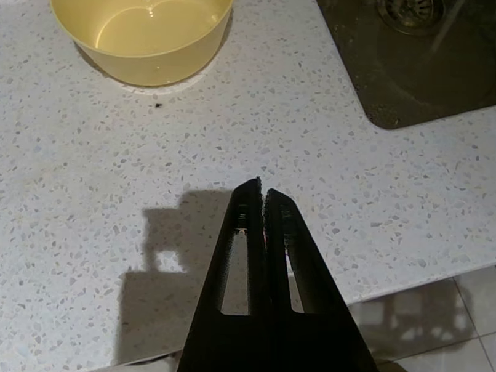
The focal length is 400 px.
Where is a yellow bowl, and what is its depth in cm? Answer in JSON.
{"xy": [147, 29], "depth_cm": 29.5}
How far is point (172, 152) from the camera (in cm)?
26.6
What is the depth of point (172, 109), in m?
0.28
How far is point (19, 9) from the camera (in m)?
0.31
